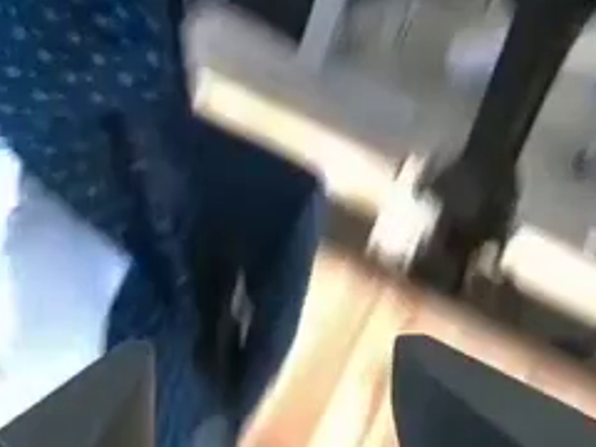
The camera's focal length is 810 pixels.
Which one is more in the foreground, the spot at (x=112, y=393) or the spot at (x=249, y=11)?
The spot at (x=112, y=393).

Could you estimate how far the spot at (x=569, y=212) is from the camera?
2.70m.

Need to know the nearer one: the spot at (x=435, y=279) or the spot at (x=391, y=80).
The spot at (x=435, y=279).

